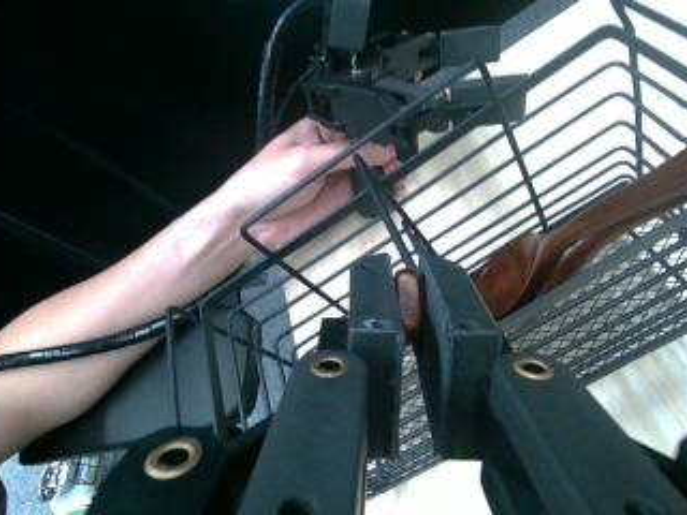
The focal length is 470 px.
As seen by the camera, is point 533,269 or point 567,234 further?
point 533,269

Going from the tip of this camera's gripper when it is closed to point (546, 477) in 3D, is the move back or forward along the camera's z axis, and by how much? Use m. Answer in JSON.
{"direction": "back", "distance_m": 0.061}

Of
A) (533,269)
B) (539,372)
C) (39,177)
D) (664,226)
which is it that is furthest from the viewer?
(39,177)

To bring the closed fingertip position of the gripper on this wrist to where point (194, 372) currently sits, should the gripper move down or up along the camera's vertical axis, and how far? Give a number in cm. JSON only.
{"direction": "down", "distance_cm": 7.3}

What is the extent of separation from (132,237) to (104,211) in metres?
0.097

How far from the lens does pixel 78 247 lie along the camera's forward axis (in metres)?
1.119

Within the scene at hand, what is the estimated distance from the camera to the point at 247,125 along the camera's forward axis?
114.2cm

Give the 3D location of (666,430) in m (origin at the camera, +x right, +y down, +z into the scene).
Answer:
(0.147, 0.078, 0.206)

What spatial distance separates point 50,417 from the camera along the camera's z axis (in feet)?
1.131

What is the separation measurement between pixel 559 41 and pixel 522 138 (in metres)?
0.088

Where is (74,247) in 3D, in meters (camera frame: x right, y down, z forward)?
(-0.632, -0.023, 1.107)

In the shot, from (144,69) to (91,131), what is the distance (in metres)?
0.211

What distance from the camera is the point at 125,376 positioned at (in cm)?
35.3

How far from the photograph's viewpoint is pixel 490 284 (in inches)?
9.26

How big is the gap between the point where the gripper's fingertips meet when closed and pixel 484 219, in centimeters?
21.2

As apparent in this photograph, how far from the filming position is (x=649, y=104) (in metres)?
0.281

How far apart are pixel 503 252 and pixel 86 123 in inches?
42.90

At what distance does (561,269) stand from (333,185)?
162 mm

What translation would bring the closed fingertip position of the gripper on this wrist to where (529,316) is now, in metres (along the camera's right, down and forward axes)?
(0.037, 0.009, 0.010)

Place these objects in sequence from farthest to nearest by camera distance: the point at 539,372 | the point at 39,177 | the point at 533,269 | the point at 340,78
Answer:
the point at 39,177 → the point at 340,78 → the point at 533,269 → the point at 539,372

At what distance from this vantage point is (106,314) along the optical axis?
32.6 cm

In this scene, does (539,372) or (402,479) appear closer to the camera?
(539,372)

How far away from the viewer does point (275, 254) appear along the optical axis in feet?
0.656

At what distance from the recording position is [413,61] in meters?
0.301

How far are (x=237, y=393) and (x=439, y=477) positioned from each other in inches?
5.24

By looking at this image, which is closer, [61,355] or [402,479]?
[402,479]

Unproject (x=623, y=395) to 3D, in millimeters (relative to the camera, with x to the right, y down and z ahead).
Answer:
(135, 67, 221)
